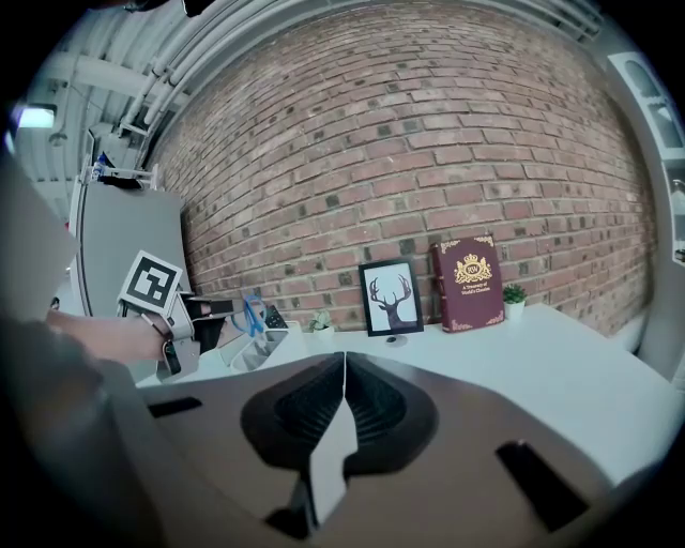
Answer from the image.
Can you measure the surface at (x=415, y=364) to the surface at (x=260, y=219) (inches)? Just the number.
25.3
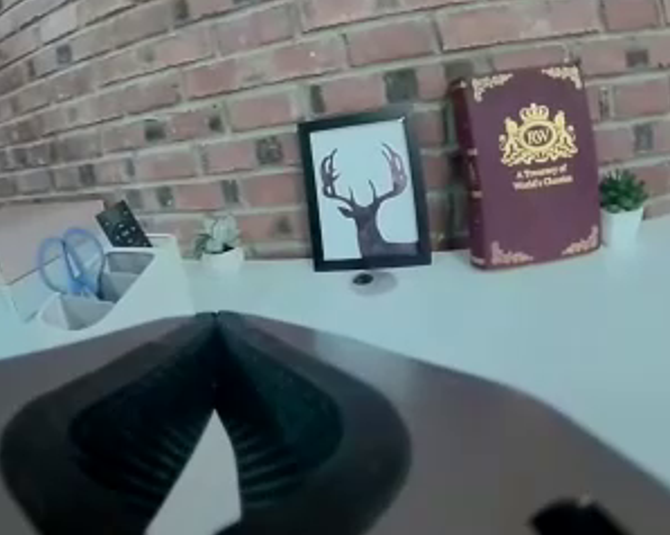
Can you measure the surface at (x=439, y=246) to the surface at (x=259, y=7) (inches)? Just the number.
16.7
